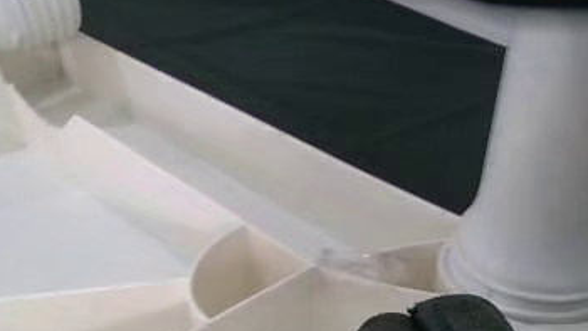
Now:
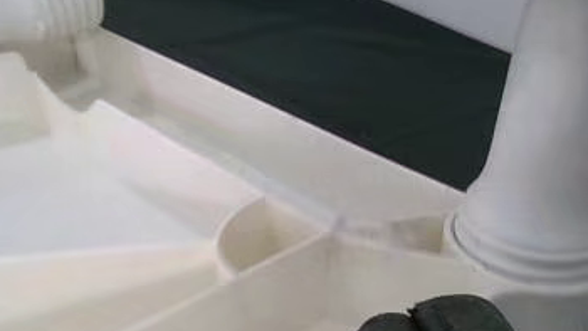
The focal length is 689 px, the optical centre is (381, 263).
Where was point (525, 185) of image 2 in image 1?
[522, 216]
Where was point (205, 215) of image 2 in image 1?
[185, 241]
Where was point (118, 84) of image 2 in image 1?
[99, 93]
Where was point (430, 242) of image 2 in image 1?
[423, 278]
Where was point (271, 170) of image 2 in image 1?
[257, 187]
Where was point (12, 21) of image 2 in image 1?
out of view
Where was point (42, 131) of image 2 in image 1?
[20, 145]
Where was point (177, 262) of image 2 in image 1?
[155, 299]
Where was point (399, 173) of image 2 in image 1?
[390, 195]
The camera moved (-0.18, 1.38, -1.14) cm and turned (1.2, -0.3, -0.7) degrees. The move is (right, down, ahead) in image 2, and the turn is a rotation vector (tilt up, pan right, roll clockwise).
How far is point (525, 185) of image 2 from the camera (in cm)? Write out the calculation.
Match in image 1: (522, 216)
Lens distortion: small
With the camera's turn undone = (522, 216) rotated by (-1.2, 0.3, 0.7) degrees = (526, 232)
Shift in y = 232 - 185 = 47 px
Pixels from centre = 232 - 263 = -31 px
Depth = (focal length * move down - pixels from centre * move ahead) / shift = (689 * 1.38 - (-31) * (-1.14)) / 47 = (950.82 - 35.34) / 47 = 915.48 / 47 = 19.5 cm
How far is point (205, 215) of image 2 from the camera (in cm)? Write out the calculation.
Match in image 1: (185, 241)
Lens distortion: small
With the camera's turn undone = (185, 241) rotated by (-1.2, 0.3, 0.7) degrees = (189, 253)
Shift in y = 253 - 215 = 38 px
Pixels from centre = 253 - 263 = -10 px
Depth = (focal length * move down - pixels from centre * move ahead) / shift = (689 * 1.38 - (-10) * (-1.14)) / 38 = (950.82 - 11.4) / 38 = 939.42 / 38 = 24.7 cm
